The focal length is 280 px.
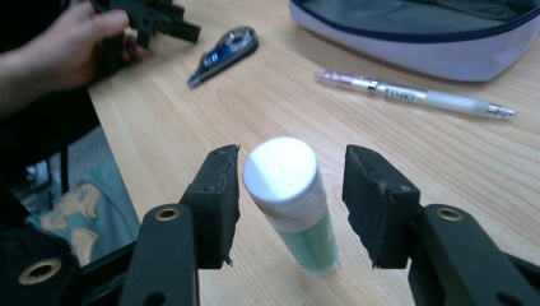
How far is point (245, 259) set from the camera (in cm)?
17.7

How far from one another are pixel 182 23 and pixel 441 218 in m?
0.370

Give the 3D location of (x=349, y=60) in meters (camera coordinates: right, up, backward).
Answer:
(0.077, 0.089, -0.266)

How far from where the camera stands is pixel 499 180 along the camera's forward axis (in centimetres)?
16.2

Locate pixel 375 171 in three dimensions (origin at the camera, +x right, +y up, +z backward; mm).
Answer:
(30, -5, -80)

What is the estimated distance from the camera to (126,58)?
394 mm

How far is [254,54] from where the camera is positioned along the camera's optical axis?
0.320m

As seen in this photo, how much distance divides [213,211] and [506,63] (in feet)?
0.756

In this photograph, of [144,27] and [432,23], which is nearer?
[432,23]

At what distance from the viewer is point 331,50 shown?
0.927 ft

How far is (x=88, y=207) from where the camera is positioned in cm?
29.4

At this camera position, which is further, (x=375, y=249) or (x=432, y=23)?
(x=432, y=23)

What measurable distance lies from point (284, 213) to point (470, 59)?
7.21 inches

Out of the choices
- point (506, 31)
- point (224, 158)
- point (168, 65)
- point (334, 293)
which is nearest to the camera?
point (224, 158)

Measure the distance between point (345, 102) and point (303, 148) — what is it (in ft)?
0.509

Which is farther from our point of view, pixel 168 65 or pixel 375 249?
pixel 168 65

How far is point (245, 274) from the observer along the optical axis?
0.561 feet

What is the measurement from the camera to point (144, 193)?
23.8 cm

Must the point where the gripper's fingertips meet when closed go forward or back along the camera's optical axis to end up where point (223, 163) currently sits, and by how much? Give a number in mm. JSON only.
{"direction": "back", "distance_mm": 27}

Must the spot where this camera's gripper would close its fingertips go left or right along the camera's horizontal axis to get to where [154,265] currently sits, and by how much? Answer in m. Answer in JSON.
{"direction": "left", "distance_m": 0.031}

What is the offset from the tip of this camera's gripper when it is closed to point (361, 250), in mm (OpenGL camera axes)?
(44, -50, -48)

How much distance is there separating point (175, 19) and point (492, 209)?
0.370m

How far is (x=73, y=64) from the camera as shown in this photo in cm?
34.0

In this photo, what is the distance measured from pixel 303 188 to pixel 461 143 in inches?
6.00

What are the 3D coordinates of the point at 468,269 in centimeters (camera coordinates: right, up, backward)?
(3.7, -2.2, -5.2)

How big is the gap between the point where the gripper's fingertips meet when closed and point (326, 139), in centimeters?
11.1

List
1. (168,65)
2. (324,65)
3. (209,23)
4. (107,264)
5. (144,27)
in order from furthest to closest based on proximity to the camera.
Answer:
(209,23) → (168,65) → (144,27) → (324,65) → (107,264)
